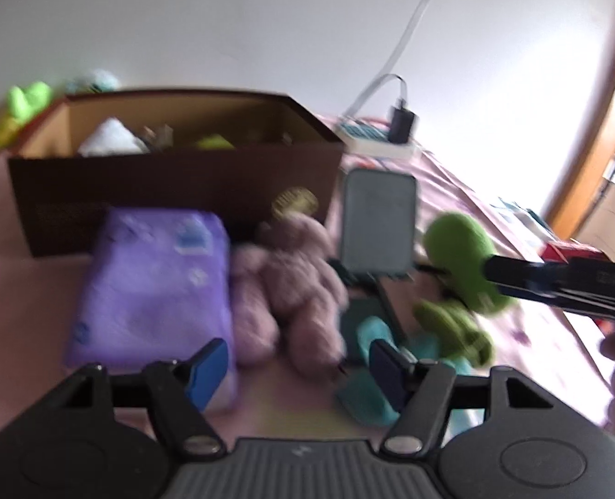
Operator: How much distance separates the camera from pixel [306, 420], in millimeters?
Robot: About 205 millimeters.
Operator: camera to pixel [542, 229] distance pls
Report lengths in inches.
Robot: About 30.3 inches.
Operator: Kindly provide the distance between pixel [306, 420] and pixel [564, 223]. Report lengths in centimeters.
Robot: About 170.9 centimeters.
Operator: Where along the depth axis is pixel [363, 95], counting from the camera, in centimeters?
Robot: About 76.9 centimeters.
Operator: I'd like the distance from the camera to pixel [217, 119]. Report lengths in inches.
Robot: About 17.4 inches.
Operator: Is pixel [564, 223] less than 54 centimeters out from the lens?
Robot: No.
